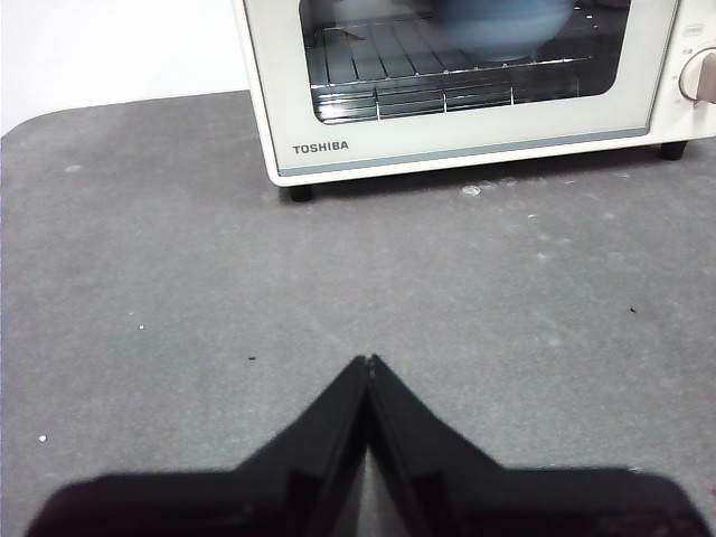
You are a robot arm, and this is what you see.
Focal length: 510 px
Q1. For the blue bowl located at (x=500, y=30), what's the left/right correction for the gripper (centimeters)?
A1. Close to 9.4 cm right.

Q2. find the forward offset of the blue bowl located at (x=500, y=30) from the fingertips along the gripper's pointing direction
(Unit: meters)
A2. 0.292 m forward.

